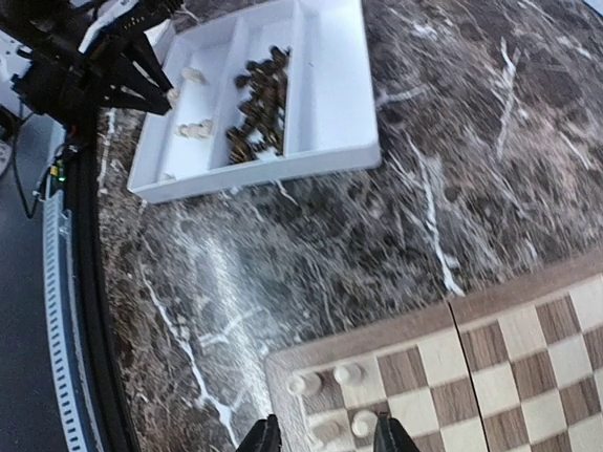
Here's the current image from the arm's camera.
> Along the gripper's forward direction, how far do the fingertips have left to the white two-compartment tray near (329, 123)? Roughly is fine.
about 0.30 meters
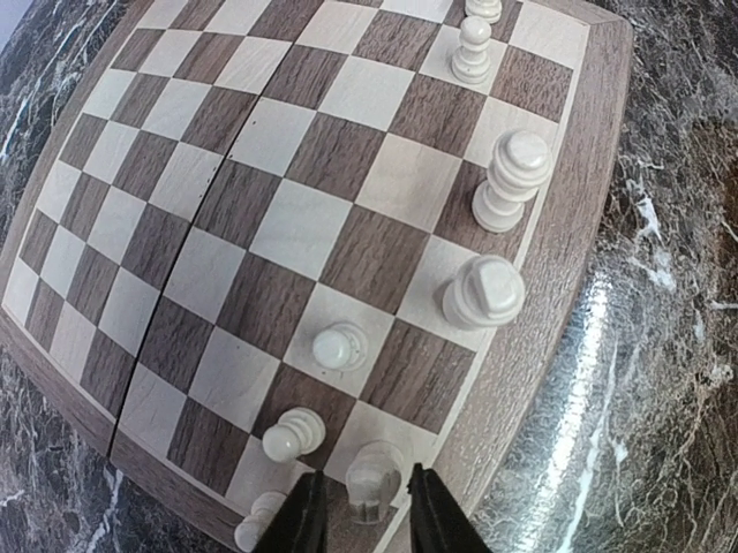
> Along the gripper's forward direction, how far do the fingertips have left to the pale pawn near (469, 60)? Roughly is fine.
about 0.09 meters
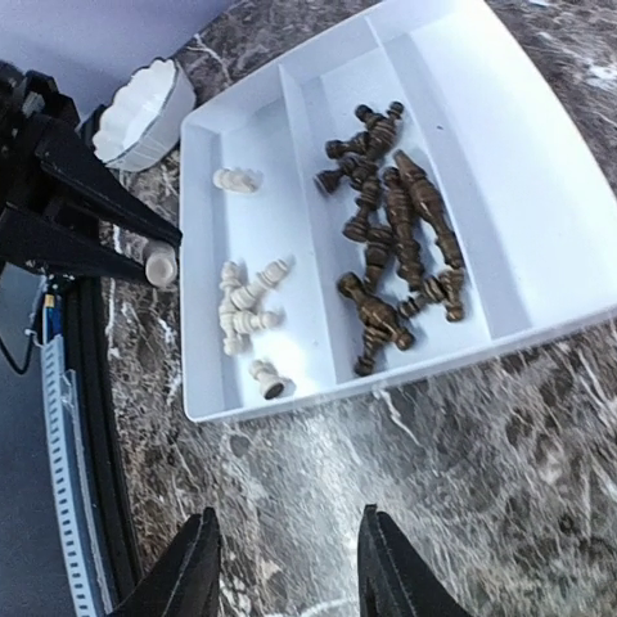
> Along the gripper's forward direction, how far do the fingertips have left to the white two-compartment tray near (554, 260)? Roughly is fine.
about 0.13 meters
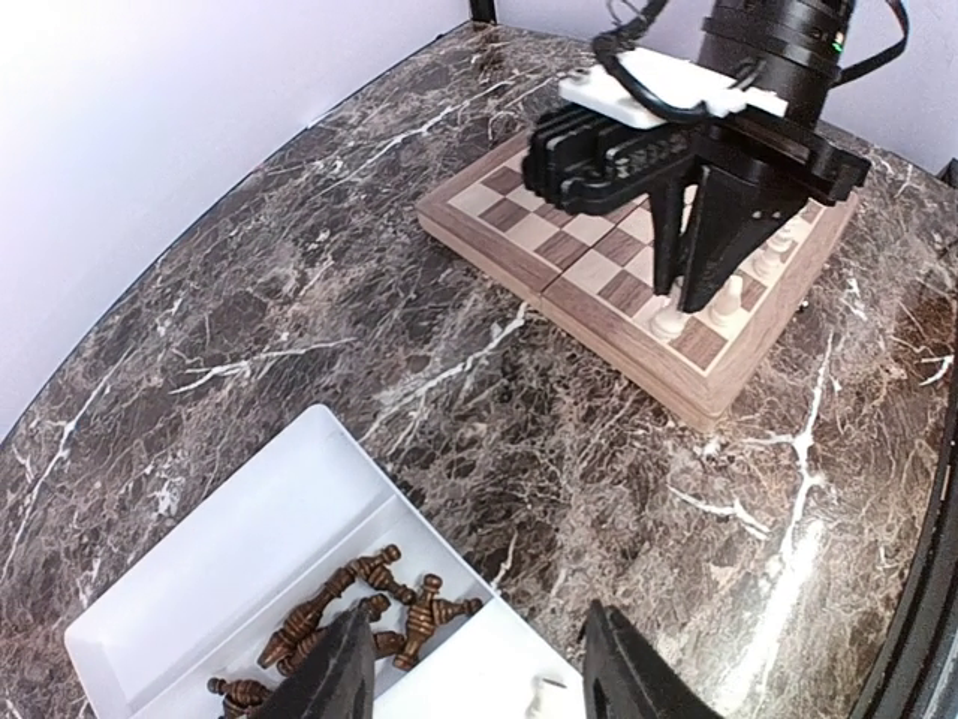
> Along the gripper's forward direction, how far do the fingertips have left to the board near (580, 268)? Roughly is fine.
about 0.28 meters
